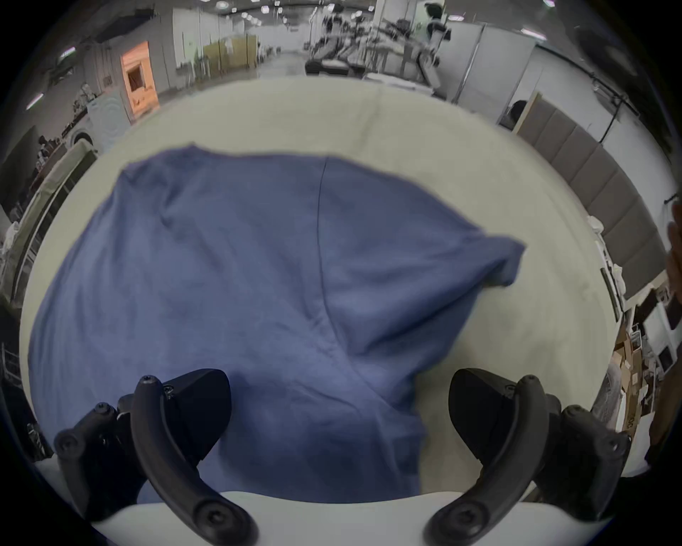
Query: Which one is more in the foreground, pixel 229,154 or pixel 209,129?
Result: Pixel 229,154
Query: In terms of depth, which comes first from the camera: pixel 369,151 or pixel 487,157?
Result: Pixel 369,151
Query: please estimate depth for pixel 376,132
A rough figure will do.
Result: 0.24 m
